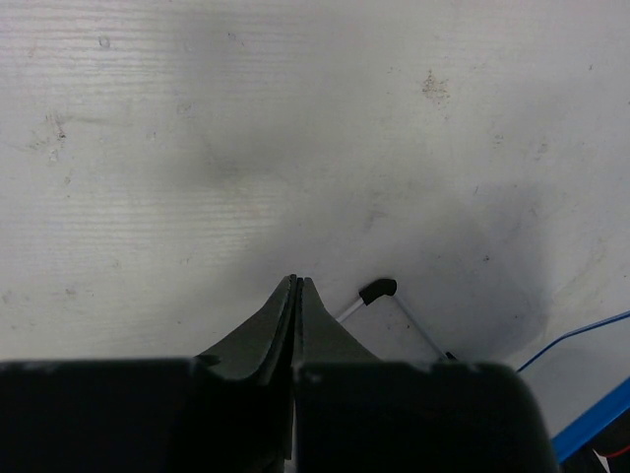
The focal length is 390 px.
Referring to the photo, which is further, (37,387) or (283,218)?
(283,218)

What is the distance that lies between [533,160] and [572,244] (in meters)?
0.089

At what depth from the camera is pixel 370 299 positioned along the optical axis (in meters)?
0.262

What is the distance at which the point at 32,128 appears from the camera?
17.5cm

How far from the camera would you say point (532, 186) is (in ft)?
0.857

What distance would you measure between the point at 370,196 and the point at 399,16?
0.096m

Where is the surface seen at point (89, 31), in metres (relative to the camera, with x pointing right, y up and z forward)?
(-0.097, 0.091, 0.166)

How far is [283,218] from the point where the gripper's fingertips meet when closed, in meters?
0.083

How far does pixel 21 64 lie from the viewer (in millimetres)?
165

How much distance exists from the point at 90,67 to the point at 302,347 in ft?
0.545

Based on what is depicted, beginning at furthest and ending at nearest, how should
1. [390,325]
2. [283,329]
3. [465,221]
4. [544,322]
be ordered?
[544,322] → [390,325] → [465,221] → [283,329]

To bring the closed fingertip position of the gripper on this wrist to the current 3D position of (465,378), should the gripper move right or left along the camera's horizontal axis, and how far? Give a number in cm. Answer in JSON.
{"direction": "right", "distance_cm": 1.8}

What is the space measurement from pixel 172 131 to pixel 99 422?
0.600 ft

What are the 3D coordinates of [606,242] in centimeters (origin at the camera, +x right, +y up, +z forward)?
(23.3, -0.2, 30.3)

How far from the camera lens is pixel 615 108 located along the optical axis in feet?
0.827

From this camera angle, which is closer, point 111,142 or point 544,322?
point 111,142

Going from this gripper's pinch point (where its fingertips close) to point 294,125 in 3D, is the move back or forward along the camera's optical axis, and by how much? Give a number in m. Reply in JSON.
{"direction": "forward", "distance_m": 0.056}

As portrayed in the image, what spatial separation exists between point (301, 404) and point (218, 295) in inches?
8.40

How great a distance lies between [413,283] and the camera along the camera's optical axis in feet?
0.886

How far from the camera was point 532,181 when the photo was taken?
26.0cm

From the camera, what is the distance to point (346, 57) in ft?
0.647

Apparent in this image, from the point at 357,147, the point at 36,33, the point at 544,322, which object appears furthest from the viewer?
the point at 544,322

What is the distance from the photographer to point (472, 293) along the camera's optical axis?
11.35 inches

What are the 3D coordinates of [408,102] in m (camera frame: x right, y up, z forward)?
(0.053, 0.077, 0.215)

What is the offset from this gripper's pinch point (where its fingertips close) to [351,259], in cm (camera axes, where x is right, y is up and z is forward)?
(3.0, 0.5, 10.0)

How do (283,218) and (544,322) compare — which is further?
(544,322)

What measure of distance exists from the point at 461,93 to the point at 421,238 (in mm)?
92
